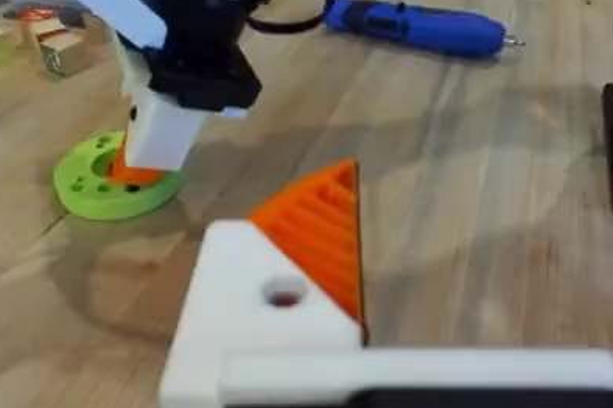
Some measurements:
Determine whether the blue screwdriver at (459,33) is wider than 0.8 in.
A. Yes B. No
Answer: A
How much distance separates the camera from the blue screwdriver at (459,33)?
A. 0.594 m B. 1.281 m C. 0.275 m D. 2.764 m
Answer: A
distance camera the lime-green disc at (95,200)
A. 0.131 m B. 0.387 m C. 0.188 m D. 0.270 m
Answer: B
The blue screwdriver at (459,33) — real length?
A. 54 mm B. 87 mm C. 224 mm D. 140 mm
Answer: C
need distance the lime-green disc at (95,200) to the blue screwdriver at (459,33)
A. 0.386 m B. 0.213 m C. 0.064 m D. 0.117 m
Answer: A
